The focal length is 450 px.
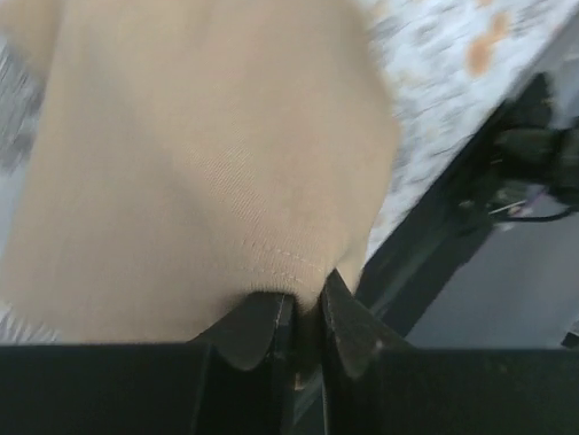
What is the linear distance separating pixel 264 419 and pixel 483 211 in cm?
48.9

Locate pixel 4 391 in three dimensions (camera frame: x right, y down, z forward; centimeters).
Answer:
(-2.0, 1.2, 3.2)

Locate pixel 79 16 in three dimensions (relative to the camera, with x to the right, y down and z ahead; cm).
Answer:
(-9.6, -9.2, 20.8)

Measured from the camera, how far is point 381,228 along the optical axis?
1.388 ft

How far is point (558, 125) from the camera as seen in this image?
0.553m

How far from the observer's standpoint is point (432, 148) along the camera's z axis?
432mm

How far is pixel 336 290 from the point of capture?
4.30 inches

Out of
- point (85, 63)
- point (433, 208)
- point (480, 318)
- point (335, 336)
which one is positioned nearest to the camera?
point (335, 336)

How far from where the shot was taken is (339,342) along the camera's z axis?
0.078m

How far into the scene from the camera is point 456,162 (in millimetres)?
458

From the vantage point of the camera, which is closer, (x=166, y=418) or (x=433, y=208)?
(x=166, y=418)

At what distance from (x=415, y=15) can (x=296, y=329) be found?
0.348 meters

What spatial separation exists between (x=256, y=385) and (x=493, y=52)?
0.478 metres

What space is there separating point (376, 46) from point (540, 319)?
543 millimetres

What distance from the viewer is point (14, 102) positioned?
0.241 meters

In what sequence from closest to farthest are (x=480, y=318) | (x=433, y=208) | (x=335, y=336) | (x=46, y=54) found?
1. (x=335, y=336)
2. (x=46, y=54)
3. (x=433, y=208)
4. (x=480, y=318)

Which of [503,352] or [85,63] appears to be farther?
[85,63]

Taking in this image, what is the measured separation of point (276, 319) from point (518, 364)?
0.065 metres

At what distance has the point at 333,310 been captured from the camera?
0.315 feet

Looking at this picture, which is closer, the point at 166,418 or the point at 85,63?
the point at 166,418

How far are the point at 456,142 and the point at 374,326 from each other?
407mm

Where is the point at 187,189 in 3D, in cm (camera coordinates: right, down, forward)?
(-3.3, -0.9, 14.7)

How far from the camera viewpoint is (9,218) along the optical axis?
0.255 meters
